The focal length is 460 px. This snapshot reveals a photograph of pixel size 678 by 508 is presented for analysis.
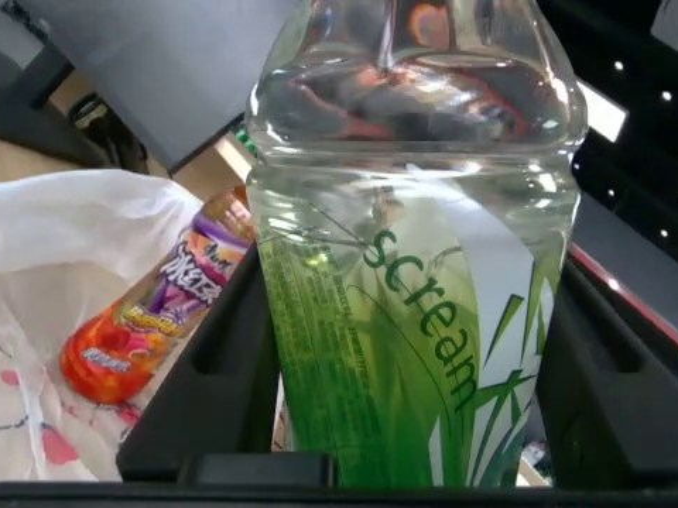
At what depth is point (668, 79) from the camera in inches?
113.84

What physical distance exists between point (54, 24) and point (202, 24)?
186 millimetres

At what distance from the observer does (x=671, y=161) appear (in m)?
3.30

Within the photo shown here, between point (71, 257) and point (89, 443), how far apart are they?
154 mm

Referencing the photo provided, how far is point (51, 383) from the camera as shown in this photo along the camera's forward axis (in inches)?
12.74

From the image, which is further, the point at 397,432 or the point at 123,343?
the point at 123,343

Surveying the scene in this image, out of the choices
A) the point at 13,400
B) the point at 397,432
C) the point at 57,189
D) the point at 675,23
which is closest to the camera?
the point at 397,432

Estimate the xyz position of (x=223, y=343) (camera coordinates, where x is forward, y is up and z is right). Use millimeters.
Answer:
(90, -17, -22)

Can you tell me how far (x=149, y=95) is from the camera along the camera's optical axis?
586mm

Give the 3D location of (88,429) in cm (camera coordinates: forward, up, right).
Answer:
(32.1, -11.8, -16.8)

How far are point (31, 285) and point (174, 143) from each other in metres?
0.26

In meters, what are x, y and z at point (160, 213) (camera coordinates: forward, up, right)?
(0.401, 0.034, -0.150)

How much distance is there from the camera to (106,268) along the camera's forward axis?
41.9 centimetres

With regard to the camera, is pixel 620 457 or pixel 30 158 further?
pixel 30 158

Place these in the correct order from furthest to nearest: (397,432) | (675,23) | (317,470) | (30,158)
1. (675,23)
2. (30,158)
3. (397,432)
4. (317,470)

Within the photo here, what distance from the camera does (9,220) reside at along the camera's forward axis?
317 millimetres

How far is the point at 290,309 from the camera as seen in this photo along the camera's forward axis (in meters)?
0.09

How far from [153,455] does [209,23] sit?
0.65m

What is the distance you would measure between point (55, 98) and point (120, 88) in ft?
0.76

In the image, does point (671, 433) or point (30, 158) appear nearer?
point (671, 433)

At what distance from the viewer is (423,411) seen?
0.09m

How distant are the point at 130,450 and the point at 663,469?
0.07m

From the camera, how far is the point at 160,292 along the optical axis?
0.33 metres
